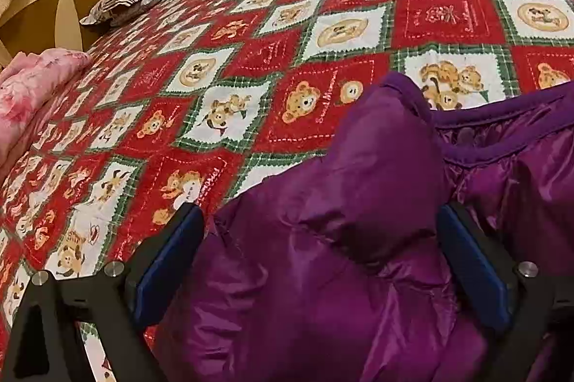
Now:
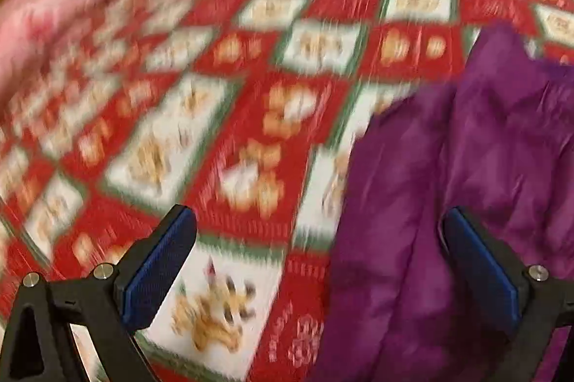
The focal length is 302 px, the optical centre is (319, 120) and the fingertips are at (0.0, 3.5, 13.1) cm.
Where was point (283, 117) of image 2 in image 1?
[172, 207]
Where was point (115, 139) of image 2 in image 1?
[54, 228]
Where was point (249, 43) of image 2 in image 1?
[169, 113]
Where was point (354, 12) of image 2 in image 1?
[269, 61]
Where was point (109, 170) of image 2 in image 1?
[48, 262]
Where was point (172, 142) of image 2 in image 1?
[87, 235]
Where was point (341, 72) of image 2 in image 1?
[232, 145]
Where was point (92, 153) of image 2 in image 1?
[41, 239]
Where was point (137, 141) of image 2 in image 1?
[66, 234]
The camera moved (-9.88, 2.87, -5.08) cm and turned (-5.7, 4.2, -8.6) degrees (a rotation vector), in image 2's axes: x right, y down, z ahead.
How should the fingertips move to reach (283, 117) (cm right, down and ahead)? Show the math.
In image 1: (172, 207)
Lens distortion: too large to triangulate
Estimated depth ≈ 23.9 cm
Right of the camera = (x - centre x) × depth / focal length = (283 - 319) × 23.9 / 302 = -2.8 cm
Down from the camera = (y - centre y) × depth / focal length = (117 - 120) × 23.9 / 302 = -0.2 cm
From the fingertips = (right, down, depth) - fingertips = (-2.8, -0.2, 23.9) - (0.0, 3.5, 13.1) = (-2.8, -3.7, 10.8) cm
Is that point where the fingertips would close? no
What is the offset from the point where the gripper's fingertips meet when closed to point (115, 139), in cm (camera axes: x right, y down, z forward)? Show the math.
In image 1: (54, 228)
Lens distortion: too large to triangulate
Estimated depth ≈ 24.3 cm
Right of the camera ≈ -19.7 cm
Down from the camera ≈ 1.9 cm
From the fingertips = (right, down, depth) - fingertips = (-19.7, 1.9, 24.3) - (0.0, 3.5, 13.1) = (-19.7, -1.6, 11.2) cm
Is that point where the fingertips would close? no
